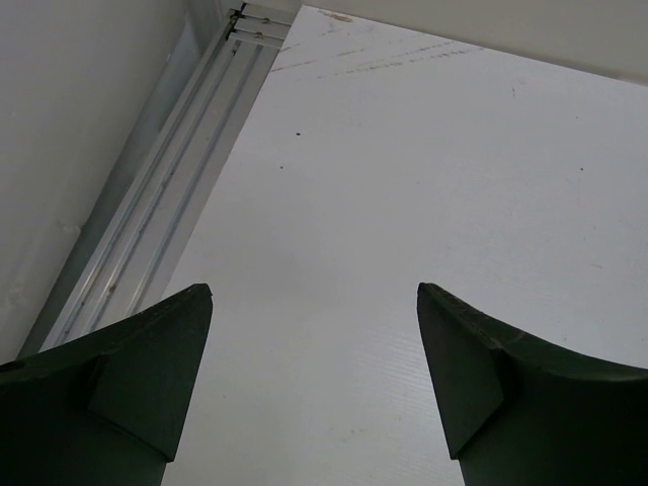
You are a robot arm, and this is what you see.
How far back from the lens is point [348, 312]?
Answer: approx. 36.3 centimeters
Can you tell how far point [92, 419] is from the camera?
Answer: approx. 7.5 centimeters
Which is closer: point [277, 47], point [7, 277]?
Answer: point [7, 277]
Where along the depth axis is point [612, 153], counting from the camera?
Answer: approx. 44.9 centimeters
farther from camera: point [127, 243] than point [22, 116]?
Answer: yes
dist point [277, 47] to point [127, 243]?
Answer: approx. 31.4 centimeters
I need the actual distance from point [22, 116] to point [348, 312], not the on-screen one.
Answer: approx. 33.3 centimeters
